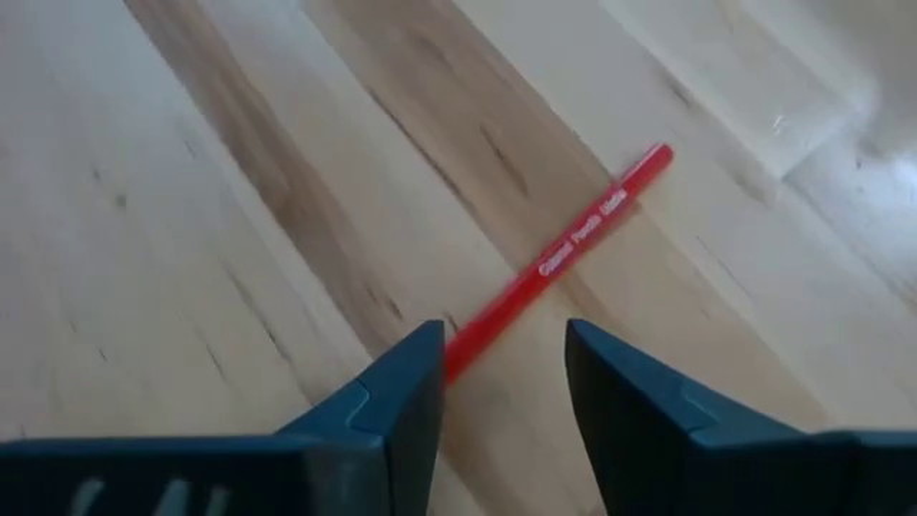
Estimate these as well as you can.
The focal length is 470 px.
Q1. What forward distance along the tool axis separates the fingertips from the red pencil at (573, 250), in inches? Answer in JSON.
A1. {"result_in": 1.1}

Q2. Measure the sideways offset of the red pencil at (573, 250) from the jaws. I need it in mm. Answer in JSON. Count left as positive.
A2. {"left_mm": -19}

